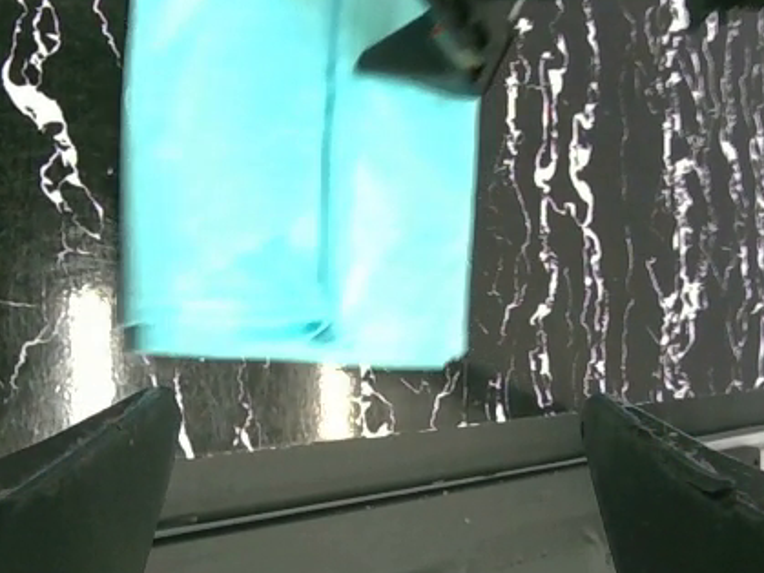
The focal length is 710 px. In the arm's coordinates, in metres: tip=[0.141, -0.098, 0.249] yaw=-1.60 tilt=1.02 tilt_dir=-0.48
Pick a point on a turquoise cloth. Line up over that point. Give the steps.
Turquoise cloth: pixel (299, 190)
Spot straight below the gripper: (97, 352)
Gap right in the image ≈ 0.105 m
Gap up in the image ≈ 0.090 m
Image right, in the arm's axes = (cos(yaw), sin(yaw)) = (cos(-1.60), sin(-1.60)) = (-0.029, -1.000)
Image up, in the arm's axes = (-sin(yaw), cos(yaw)) = (1.000, -0.029)
Move = gap right × image right + gap up × image up = 0.105 × (-0.029, -1.000) + 0.090 × (1.000, -0.029) = (0.087, -0.108) m
Goal = tip + move = (0.141, -0.098) + (0.087, -0.108) = (0.228, -0.206) m
Length of the move = √(0.087² + (-0.108)²) = 0.139 m
Lined up before the move (within 0.02 m)? 0.139 ≥ 0.02, so no
